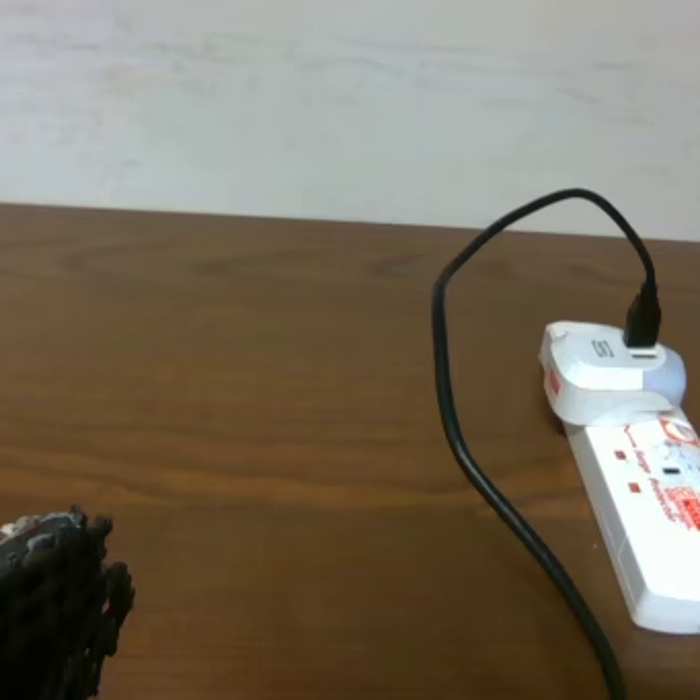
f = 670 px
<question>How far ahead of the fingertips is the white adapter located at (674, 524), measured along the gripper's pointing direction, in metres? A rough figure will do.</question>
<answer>0.16 metres</answer>
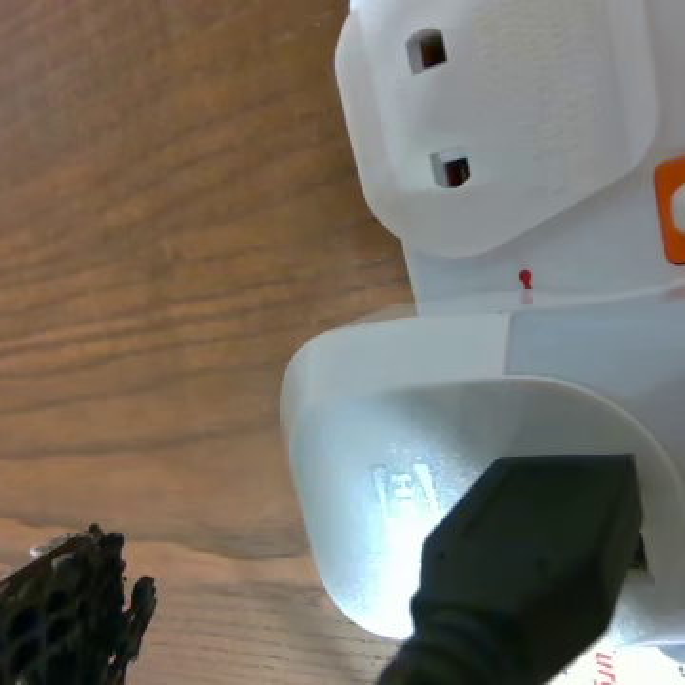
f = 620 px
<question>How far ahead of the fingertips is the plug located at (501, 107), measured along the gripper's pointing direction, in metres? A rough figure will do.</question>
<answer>0.03 metres</answer>
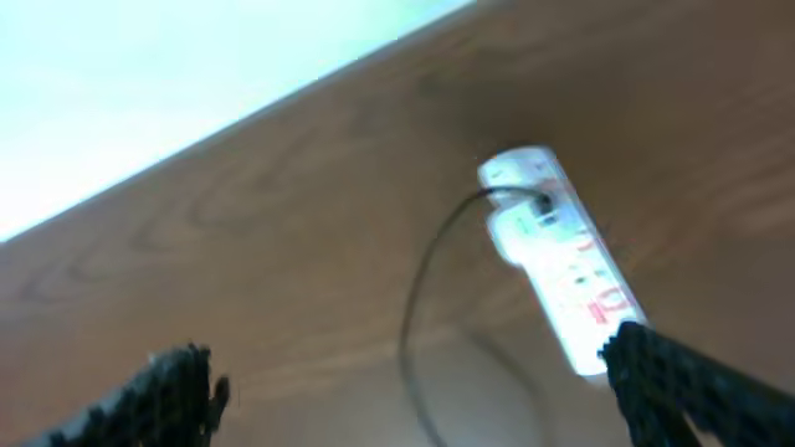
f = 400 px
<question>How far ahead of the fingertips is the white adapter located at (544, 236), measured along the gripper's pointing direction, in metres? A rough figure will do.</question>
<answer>0.23 metres</answer>
